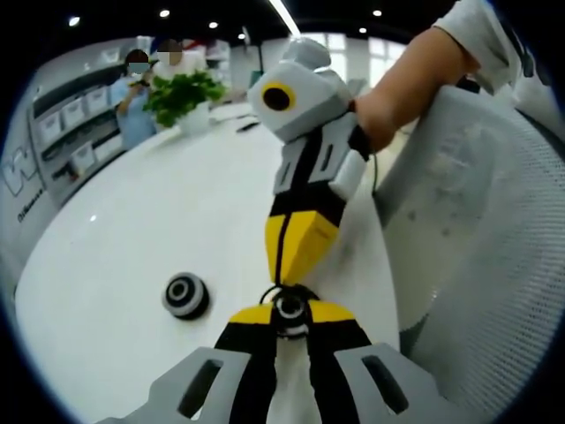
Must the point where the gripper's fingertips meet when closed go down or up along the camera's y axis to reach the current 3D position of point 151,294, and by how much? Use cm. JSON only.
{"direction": "down", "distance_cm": 2.1}

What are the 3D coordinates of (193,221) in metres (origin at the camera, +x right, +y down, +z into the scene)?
(-0.124, 0.005, 0.229)

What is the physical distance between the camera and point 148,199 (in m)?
0.292

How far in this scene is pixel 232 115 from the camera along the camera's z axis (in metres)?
0.890

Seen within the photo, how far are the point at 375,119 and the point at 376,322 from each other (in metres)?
0.187

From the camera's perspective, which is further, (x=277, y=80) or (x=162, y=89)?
(x=162, y=89)

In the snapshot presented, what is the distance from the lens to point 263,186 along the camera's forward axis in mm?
280

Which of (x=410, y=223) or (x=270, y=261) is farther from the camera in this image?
(x=410, y=223)

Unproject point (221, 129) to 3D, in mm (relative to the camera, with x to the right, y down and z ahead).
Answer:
(-258, -346, 651)

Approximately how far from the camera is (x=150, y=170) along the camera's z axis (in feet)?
1.356

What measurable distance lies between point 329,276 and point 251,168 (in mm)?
250

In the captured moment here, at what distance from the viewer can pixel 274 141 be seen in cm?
44.9

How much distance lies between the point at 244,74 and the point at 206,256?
453.9cm

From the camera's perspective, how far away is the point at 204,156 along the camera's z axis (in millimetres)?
420

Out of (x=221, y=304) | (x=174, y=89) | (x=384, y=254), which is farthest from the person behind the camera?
(x=174, y=89)

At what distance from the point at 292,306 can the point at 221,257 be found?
0.094m

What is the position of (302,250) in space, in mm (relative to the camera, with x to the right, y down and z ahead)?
(9, 19, 109)

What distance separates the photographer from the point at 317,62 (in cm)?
11.2

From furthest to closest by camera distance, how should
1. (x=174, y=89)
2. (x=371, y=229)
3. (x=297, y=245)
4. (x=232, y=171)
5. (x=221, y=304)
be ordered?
(x=174, y=89) > (x=232, y=171) > (x=371, y=229) > (x=221, y=304) > (x=297, y=245)

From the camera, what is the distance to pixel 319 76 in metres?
0.109

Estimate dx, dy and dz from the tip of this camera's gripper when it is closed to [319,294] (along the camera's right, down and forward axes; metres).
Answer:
(0.023, 0.006, 0.029)

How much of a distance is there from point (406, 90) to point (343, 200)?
0.173m

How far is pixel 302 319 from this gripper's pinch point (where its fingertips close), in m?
0.014

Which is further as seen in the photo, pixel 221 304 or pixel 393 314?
pixel 221 304

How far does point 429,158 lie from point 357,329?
20.9cm

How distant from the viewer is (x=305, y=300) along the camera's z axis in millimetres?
125

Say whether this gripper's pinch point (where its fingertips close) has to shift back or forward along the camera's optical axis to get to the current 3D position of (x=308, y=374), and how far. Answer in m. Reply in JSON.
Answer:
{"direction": "back", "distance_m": 0.020}
